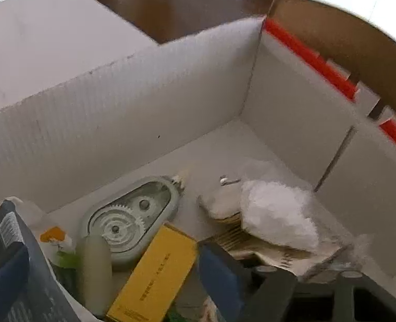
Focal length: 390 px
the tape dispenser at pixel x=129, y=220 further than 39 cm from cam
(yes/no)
no
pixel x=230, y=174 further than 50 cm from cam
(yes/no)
no
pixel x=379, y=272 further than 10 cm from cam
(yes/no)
yes
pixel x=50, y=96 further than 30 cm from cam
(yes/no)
no
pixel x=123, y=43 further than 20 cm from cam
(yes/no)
yes
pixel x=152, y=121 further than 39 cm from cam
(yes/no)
no
